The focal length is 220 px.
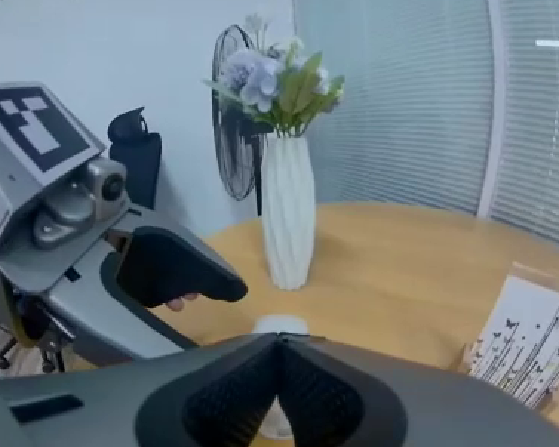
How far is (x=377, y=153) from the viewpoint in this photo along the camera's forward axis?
903 millimetres

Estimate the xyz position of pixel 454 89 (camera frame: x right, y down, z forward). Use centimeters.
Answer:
(56.5, -43.1, 55.1)

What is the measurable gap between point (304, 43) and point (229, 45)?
0.486 meters

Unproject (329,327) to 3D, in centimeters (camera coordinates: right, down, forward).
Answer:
(6.3, 12.9, 26.0)

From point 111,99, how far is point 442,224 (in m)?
1.652

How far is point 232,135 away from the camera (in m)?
1.000

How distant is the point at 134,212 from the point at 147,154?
100.5 cm

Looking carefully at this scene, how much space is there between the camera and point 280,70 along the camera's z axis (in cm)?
18.6

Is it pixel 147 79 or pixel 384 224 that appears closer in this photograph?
pixel 384 224

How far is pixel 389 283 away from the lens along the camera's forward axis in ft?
1.090

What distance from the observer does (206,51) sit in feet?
3.683

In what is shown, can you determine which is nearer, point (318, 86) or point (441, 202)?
point (318, 86)

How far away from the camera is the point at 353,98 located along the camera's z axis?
3.054 feet

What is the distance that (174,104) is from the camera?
3.793 ft

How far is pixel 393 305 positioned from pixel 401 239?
233 millimetres

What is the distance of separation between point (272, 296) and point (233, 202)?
1.205m

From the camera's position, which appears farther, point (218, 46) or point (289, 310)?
point (218, 46)

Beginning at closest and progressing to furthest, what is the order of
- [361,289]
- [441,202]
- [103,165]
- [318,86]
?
[103,165], [318,86], [361,289], [441,202]

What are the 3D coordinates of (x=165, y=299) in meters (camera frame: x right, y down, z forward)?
(-0.094, 0.063, 0.167)

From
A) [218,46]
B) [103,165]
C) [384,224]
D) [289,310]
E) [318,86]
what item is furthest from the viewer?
[218,46]

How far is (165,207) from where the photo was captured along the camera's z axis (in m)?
1.306

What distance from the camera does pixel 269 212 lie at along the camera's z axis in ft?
0.917

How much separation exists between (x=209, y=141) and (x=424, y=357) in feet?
4.590
